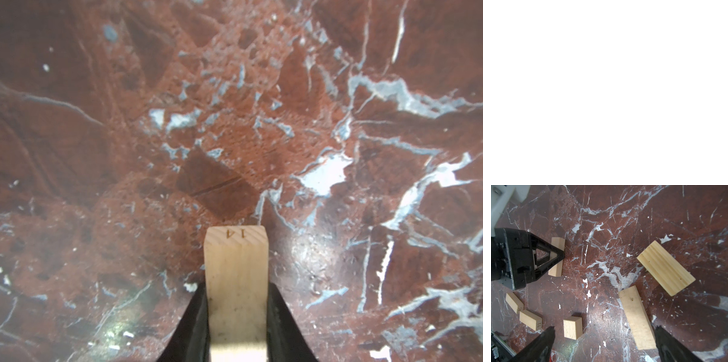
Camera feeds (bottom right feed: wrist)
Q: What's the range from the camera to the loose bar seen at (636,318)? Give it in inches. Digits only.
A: 5.3
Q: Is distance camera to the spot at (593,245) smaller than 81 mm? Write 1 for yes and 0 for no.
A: 0
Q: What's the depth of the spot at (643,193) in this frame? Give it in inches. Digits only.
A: 5.8
